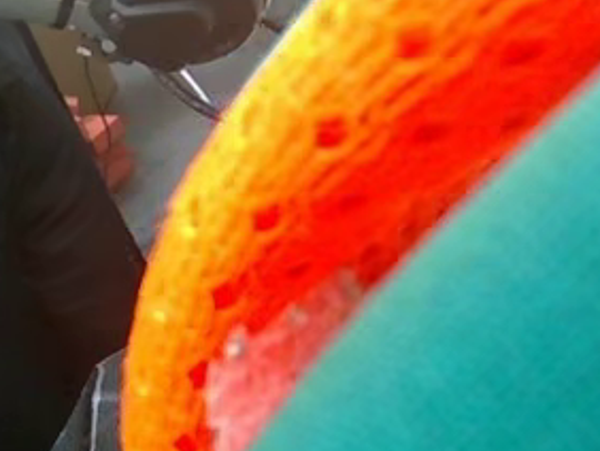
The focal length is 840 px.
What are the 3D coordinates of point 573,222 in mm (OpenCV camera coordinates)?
(14, 0, 47)

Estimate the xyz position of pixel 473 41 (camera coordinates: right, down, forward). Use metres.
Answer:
(0.010, -0.011, 0.055)

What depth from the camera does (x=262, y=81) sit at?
0.06m

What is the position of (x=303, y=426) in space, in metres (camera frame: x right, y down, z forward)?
(0.000, 0.012, 0.051)

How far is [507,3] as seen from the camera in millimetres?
54

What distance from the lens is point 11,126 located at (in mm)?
631

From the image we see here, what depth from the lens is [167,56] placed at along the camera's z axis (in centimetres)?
33.7

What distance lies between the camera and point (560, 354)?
46 millimetres

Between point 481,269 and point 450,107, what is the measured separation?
1.3 centimetres

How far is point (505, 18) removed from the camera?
0.179 feet

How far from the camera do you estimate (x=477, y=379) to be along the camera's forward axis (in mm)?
47

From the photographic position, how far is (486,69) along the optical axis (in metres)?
0.06

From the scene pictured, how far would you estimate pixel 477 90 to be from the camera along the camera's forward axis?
0.06 m
